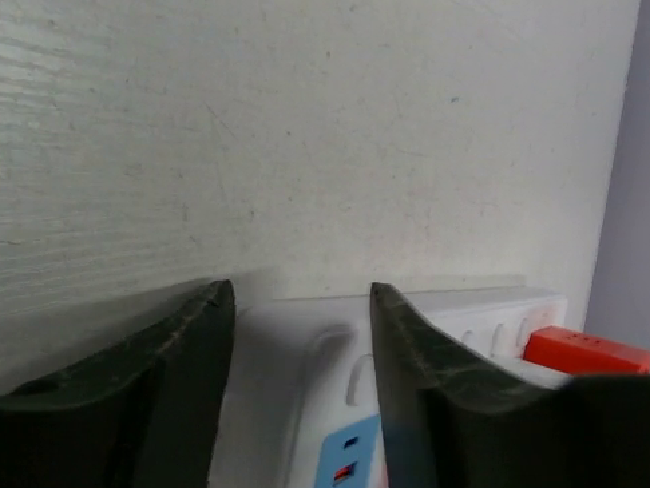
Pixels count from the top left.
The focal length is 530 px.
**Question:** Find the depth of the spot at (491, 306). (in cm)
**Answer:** Approximately 25.3 cm.

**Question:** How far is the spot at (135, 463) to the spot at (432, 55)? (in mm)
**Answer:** Around 197 mm.

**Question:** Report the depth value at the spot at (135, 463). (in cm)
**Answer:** The depth is 7.6 cm.

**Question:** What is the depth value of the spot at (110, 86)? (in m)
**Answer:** 0.114 m.

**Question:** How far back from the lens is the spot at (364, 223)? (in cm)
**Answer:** 20.4 cm or so.

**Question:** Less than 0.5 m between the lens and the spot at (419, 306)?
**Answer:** Yes

